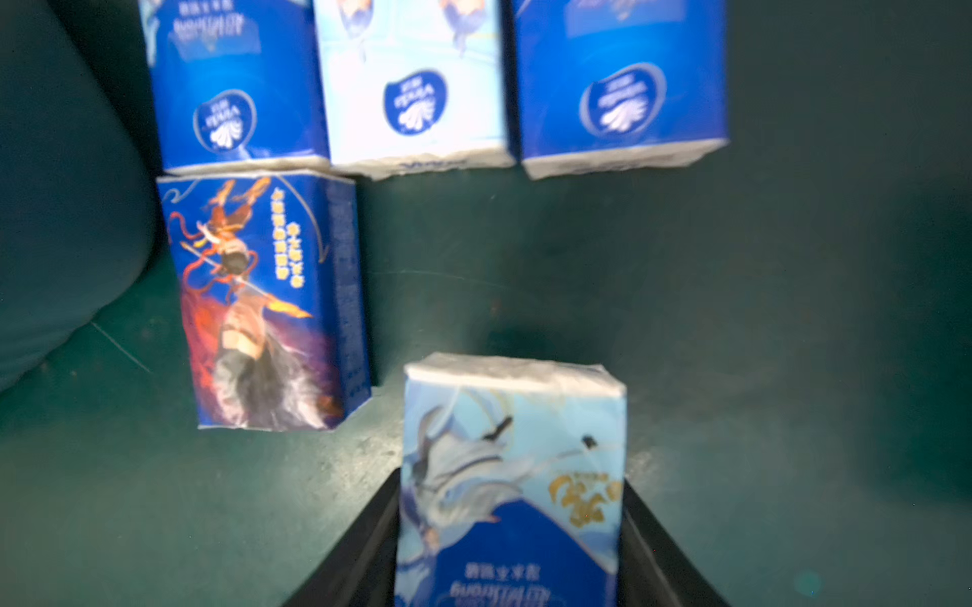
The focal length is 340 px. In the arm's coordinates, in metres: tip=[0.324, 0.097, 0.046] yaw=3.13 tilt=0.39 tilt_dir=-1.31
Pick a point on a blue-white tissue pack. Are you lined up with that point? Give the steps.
Blue-white tissue pack: pixel (514, 426)
Where the gripper would land: (490, 494)
Error right in the picture ≈ 0.008 m
Error up in the picture ≈ 0.028 m
Picture right, in the arm's axes = (cos(yaw), sin(yaw)) = (cos(3.13), sin(3.13)) = (-1.000, 0.012)
Picture up, in the arm's axes = (-sin(yaw), cos(yaw)) = (-0.012, -1.000)
Move = error right × picture right + error up × picture up = 0.008 × (-1.000, 0.012) + 0.028 × (-0.012, -1.000) = (-0.008, -0.028) m
Goal = tip + move = (0.324, 0.097) + (-0.008, -0.028) = (0.316, 0.069) m
Distance to move = √((-0.008)² + (-0.028)²) = 0.029 m
Lined up (within 0.02 m)? 0.029 ≥ 0.02, so no
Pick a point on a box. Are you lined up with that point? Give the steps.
Box: pixel (261, 230)
Where the gripper would land: (490, 494)
Error right in the picture ≈ -0.070 m
Error up in the picture ≈ 0.068 m
Picture right, in the arm's axes = (cos(yaw), sin(yaw)) = (cos(3.13), sin(3.13)) = (-1.000, 0.012)
Picture up, in the arm's axes = (-sin(yaw), cos(yaw)) = (-0.012, -1.000)
Move = error right × picture right + error up × picture up = -0.070 × (-1.000, 0.012) + 0.068 × (-0.012, -1.000) = (0.069, -0.069) m
Goal = tip + move = (0.324, 0.097) + (0.069, -0.069) = (0.393, 0.028) m
Distance to move = √(0.069² + (-0.069)²) = 0.098 m
Lined up (within 0.02 m)? 0.098 ≥ 0.02, so no
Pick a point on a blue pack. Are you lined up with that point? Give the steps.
Blue pack: pixel (231, 53)
Where the gripper would land: (490, 494)
Error right in the picture ≈ -0.075 m
Error up in the picture ≈ 0.114 m
Picture right, in the arm's axes = (cos(yaw), sin(yaw)) = (cos(3.13), sin(3.13)) = (-1.000, 0.012)
Picture up, in the arm's axes = (-sin(yaw), cos(yaw)) = (-0.012, -1.000)
Move = error right × picture right + error up × picture up = -0.075 × (-1.000, 0.012) + 0.114 × (-0.012, -1.000) = (0.074, -0.115) m
Goal = tip + move = (0.324, 0.097) + (0.074, -0.115) = (0.398, -0.018) m
Distance to move = √(0.074² + (-0.115)²) = 0.137 m
Lined up (within 0.02 m)? 0.137 ≥ 0.02, so no
